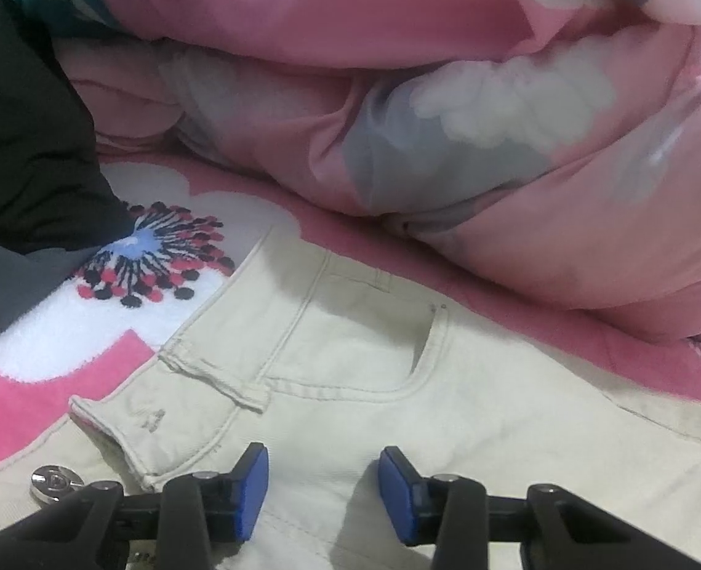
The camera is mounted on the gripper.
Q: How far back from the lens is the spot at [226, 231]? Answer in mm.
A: about 303 millimeters
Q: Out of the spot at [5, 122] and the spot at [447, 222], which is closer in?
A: the spot at [5, 122]
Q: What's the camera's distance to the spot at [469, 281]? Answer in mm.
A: about 347 millimeters
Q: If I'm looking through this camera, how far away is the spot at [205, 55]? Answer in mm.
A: about 335 millimeters
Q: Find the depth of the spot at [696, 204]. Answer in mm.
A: about 217 millimeters
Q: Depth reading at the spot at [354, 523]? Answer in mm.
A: about 132 millimeters
